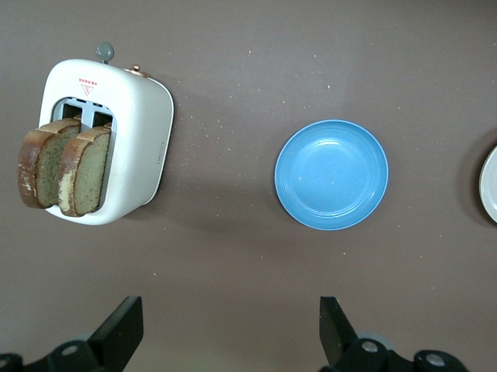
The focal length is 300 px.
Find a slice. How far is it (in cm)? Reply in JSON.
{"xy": [43, 143], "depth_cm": 33.3}
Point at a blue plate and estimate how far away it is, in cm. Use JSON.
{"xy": [331, 167], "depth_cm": 54.1}
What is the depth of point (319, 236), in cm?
57.5
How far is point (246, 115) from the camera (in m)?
0.534
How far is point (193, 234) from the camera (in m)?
0.586
